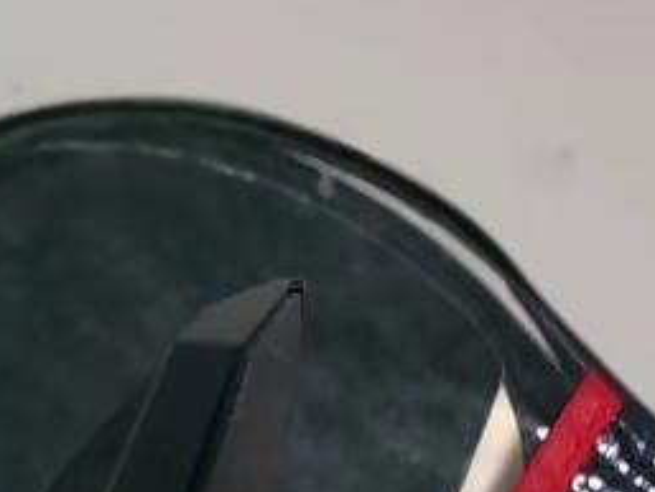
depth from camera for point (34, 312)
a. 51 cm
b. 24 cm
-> b
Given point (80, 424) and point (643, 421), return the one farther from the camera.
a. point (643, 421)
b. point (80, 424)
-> a
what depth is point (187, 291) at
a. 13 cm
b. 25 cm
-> b
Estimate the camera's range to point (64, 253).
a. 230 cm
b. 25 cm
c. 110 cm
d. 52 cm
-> b
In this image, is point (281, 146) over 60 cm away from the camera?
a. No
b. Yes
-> a
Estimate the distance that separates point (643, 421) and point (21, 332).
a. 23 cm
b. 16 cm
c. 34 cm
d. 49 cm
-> b
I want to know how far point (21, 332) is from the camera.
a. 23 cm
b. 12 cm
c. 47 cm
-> a
